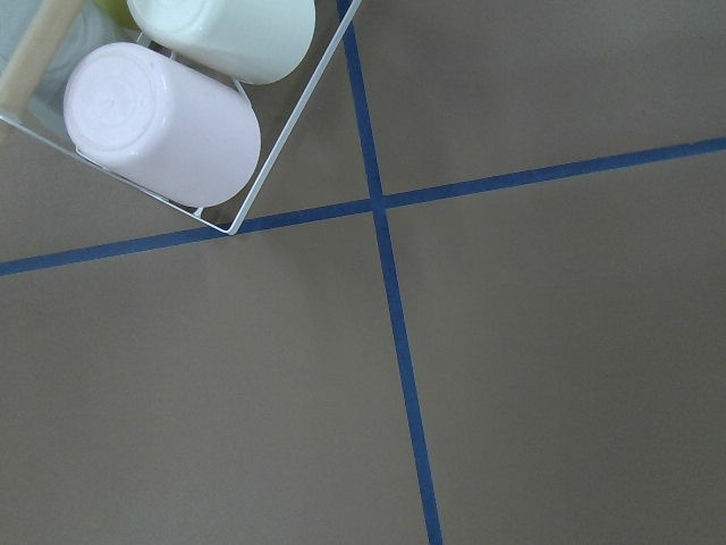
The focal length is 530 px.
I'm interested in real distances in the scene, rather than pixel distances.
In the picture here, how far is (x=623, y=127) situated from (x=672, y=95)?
4.3 centimetres

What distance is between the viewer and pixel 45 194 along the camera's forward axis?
408 mm

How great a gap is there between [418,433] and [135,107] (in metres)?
0.282

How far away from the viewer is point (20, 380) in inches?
15.86

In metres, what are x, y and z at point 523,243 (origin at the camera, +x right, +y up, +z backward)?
(0.118, 0.024, -0.390)

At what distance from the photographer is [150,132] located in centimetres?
23.8

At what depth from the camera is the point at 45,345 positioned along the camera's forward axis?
40.3cm

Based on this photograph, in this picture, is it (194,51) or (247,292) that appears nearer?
(194,51)

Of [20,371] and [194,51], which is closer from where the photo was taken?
[194,51]

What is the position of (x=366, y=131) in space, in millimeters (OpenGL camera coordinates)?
(3, 109, -399)

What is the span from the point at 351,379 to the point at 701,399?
253 millimetres

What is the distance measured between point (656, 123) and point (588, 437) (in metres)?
0.236

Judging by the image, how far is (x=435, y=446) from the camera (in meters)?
0.387

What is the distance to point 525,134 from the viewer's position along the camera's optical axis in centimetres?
39.3

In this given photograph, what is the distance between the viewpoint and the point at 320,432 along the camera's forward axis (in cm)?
39.1

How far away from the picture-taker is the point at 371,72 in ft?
1.313

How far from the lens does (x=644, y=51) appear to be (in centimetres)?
39.1

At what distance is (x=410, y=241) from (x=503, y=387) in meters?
0.127

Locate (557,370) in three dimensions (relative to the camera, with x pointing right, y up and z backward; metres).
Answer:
(0.141, -0.069, -0.385)

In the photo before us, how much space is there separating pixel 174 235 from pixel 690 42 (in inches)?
16.24

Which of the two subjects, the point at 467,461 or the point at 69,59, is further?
the point at 467,461
